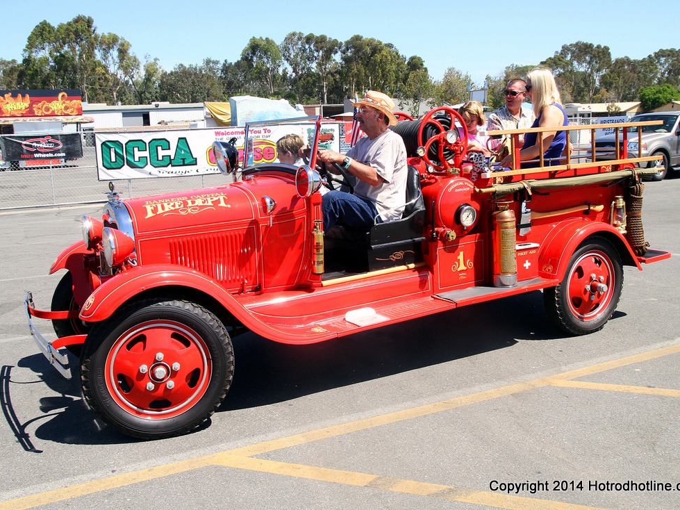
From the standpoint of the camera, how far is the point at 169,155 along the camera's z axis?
1383 centimetres

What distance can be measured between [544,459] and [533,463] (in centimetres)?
7

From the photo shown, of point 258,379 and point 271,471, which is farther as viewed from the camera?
point 258,379

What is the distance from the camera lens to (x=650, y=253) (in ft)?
17.1

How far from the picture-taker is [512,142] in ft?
14.6

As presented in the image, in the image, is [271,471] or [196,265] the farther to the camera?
[196,265]

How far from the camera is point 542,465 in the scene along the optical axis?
9.52 ft

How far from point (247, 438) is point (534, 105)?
12.5ft

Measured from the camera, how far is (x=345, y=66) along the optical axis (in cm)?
7363

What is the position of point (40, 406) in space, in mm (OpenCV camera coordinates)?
(-2052, 1035, 3711)

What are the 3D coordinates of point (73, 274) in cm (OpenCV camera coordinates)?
(-197, 15, 402)

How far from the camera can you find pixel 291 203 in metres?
3.92

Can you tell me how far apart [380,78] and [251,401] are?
198ft

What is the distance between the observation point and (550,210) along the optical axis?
4.79 meters

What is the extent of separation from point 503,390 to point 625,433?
2.65 feet

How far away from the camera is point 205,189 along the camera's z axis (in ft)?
13.3

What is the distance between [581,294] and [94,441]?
3.94 metres

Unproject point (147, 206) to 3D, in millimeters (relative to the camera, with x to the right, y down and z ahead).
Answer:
(-1318, -336, 3710)

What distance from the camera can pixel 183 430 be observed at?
329cm

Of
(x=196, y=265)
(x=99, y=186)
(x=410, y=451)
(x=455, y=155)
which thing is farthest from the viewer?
(x=99, y=186)

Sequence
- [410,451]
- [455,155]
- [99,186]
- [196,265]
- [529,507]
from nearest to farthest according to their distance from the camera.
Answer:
1. [529,507]
2. [410,451]
3. [196,265]
4. [455,155]
5. [99,186]

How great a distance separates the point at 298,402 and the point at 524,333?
7.55 ft

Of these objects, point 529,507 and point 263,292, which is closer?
point 529,507
